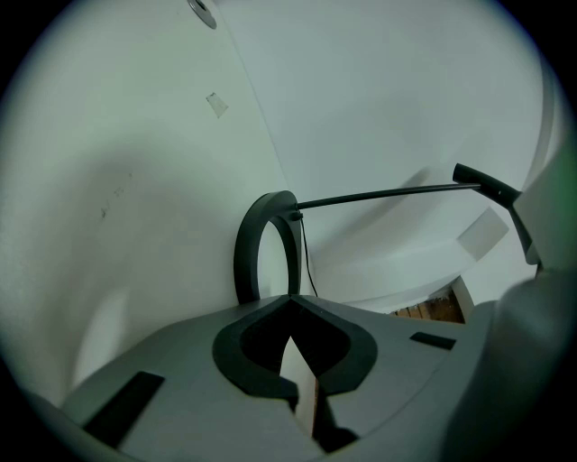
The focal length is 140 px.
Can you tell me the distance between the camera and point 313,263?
0.46 metres

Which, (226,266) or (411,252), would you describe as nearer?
(226,266)

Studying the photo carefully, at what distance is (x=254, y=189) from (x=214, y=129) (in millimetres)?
67

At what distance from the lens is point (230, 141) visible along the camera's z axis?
9.9 centimetres

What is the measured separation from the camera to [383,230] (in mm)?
349

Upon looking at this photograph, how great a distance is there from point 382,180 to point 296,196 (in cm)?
19.8

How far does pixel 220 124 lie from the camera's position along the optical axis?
3.41 inches

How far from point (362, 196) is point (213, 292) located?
0.670 ft

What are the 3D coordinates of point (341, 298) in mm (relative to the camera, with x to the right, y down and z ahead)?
(173, 217, 392)

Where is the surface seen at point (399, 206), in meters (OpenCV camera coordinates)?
(0.291, -0.063, 0.290)

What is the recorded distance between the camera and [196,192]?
0.07 metres

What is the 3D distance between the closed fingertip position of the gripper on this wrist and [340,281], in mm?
384

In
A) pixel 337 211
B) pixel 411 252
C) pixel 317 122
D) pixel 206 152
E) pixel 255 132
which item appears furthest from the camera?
pixel 411 252

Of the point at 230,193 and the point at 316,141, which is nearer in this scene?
the point at 230,193

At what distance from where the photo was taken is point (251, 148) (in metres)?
0.14

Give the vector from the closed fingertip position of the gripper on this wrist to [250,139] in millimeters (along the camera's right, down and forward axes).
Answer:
(-50, -157, 25)

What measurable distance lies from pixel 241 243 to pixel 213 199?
0.120 ft

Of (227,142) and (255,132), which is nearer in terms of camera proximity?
(227,142)

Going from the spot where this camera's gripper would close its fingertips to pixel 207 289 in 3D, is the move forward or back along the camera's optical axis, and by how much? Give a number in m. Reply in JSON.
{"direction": "back", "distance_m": 0.042}

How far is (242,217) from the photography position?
10.9 centimetres

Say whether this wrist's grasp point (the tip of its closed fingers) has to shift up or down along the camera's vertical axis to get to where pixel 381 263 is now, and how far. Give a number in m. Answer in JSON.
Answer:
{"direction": "down", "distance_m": 0.063}

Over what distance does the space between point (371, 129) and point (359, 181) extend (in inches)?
4.24

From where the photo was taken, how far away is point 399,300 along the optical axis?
387mm

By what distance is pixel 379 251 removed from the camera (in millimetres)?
407

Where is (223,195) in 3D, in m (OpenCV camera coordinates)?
(-0.045, -0.025, 0.088)

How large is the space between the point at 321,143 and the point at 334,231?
22.6cm

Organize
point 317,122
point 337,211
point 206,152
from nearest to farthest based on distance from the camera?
1. point 206,152
2. point 317,122
3. point 337,211
